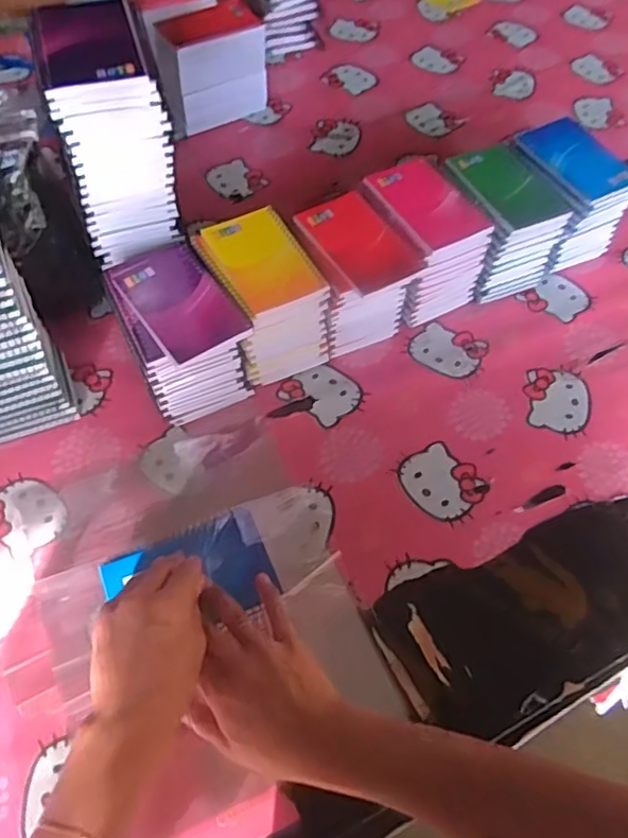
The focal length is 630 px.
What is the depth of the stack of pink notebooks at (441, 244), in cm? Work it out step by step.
Endpoints: (410, 160), (459, 308)
Actual size ≈ 18.0 cm
Size in pixels = sqrt((459 - 410)^2 + (308 - 160)^2) = 156 px
Distance from the camera = focal length * actual size / size in pixels = 630 * 18.0 / 156 = 72.7 cm
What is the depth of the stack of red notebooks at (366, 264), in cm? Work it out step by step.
Endpoints: (344, 194), (386, 340)
Actual size ≈ 16.6 cm
Size in pixels = sqrt((386 - 344)^2 + (340 - 194)^2) = 152 px
Distance from the camera = focal length * actual size / size in pixels = 630 * 16.6 / 152 = 68.8 cm
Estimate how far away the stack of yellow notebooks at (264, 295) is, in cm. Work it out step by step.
Endpoints: (239, 217), (303, 372)
Actual size ≈ 17.9 cm
Size in pixels = sqrt((303 - 239)^2 + (372 - 217)^2) = 168 px
Distance from the camera = focal length * actual size / size in pixels = 630 * 17.9 / 168 = 67.1 cm
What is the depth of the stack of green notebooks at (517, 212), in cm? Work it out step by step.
Endpoints: (498, 143), (532, 287)
Actual size ≈ 17.3 cm
Size in pixels = sqrt((532 - 498)^2 + (287 - 143)^2) = 148 px
Distance from the camera = focal length * actual size / size in pixels = 630 * 17.3 / 148 = 73.6 cm
